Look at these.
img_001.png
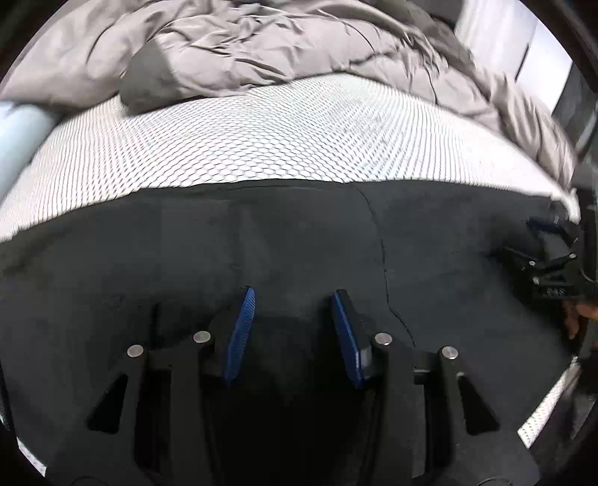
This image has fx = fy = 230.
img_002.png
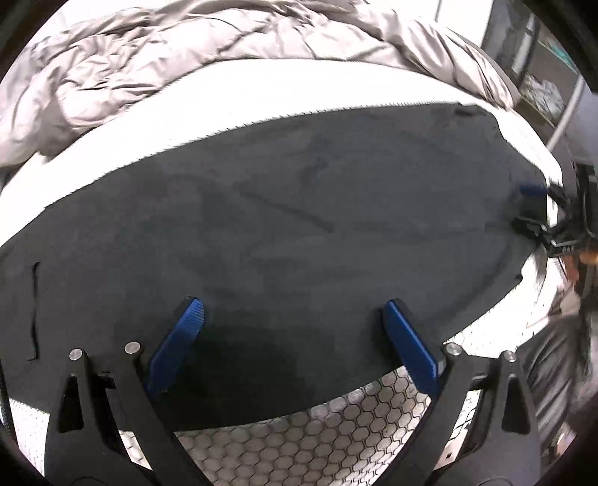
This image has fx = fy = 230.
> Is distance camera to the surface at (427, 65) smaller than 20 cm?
No.
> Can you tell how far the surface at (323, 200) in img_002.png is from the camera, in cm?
Approx. 17.2 cm.
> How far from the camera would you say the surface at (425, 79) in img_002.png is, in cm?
Approx. 47.1 cm.
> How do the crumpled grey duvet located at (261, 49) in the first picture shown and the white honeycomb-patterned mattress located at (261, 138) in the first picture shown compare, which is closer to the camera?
The white honeycomb-patterned mattress.
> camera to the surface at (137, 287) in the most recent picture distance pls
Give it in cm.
Approx. 12.7 cm.
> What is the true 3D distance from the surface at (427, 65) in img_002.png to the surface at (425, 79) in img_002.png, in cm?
Approx. 7.0 cm.
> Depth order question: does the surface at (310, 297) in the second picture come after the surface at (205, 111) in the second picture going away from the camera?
No.
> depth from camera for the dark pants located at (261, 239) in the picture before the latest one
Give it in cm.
Approx. 14.4 cm.
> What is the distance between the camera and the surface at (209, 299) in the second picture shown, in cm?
Approx. 13.0 cm.
